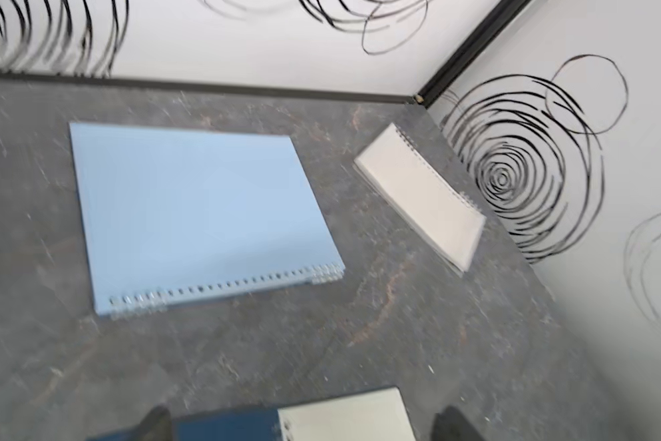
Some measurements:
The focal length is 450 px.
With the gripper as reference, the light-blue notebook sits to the left.
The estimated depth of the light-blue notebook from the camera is 0.458 m.
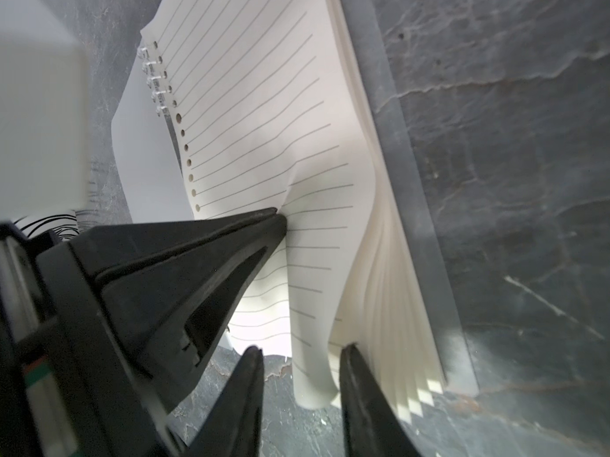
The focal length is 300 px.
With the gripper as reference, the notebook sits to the left.
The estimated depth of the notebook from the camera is 0.141 m.
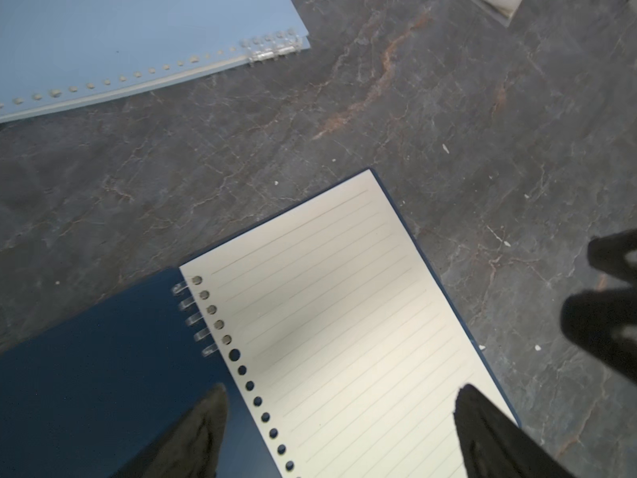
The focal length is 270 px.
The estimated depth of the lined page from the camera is 0.181 m.
